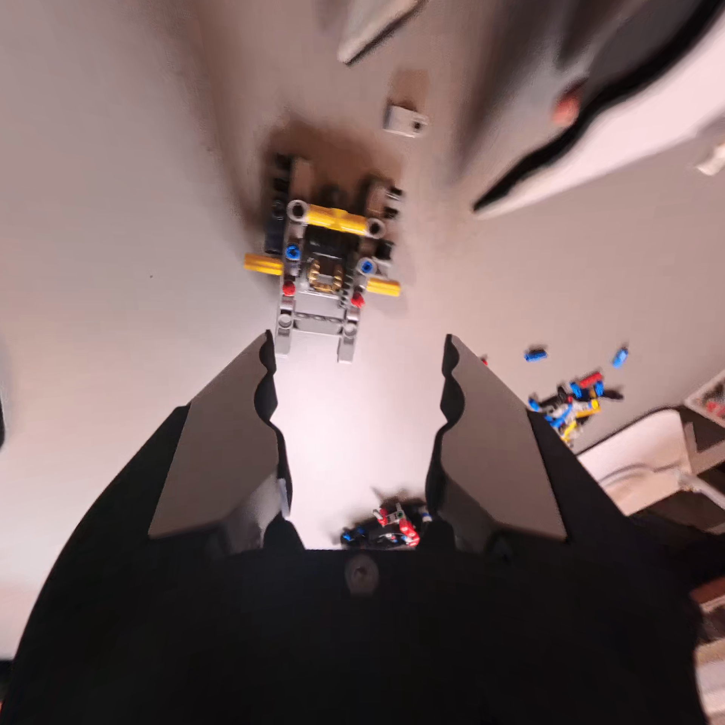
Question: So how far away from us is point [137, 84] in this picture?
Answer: approximately 11 cm

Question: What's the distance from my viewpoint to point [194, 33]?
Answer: approximately 10 cm

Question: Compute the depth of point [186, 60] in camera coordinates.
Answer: approximately 11 cm

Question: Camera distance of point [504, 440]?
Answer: approximately 8 cm

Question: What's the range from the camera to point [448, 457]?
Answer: approximately 7 cm

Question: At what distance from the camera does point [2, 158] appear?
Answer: approximately 11 cm

